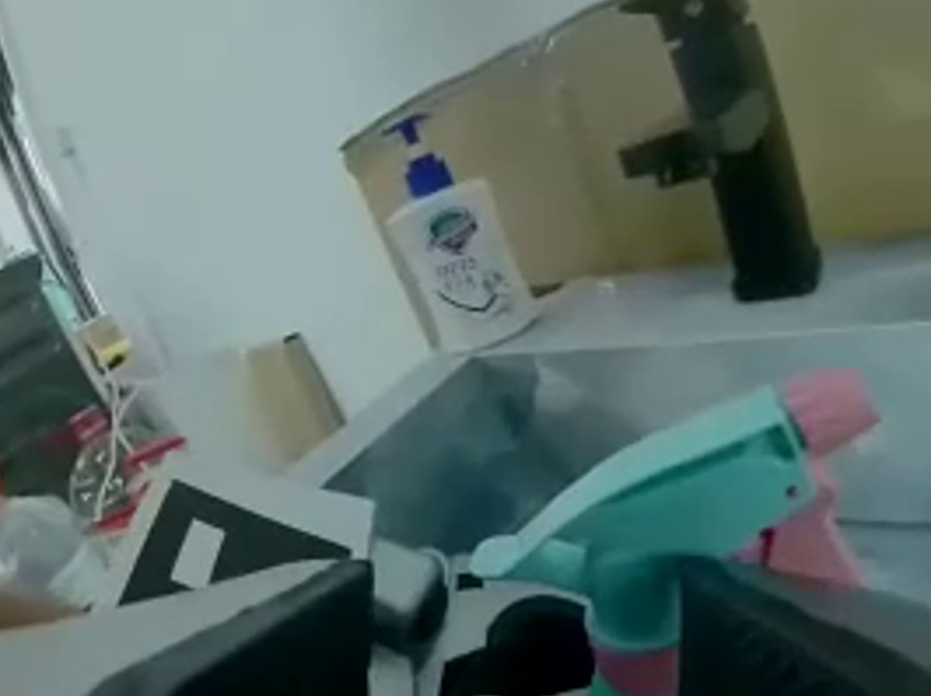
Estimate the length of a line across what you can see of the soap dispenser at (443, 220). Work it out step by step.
True span ~ 17.0 cm
Opposite edges: (397, 124), (500, 338)
Apparent span = sqrt((500 - 397)**2 + (338 - 124)**2) = 237 px
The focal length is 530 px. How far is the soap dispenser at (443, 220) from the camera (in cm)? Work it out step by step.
Depth = focal length * true span / apparent span = 530 * 17.0 / 237 = 38.0 cm
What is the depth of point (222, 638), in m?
0.058
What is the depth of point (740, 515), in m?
0.106
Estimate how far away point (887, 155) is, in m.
0.294
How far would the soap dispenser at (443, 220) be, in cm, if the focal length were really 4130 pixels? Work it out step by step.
Depth = focal length * true span / apparent span = 4130 * 17.0 / 237 = 296.2 cm
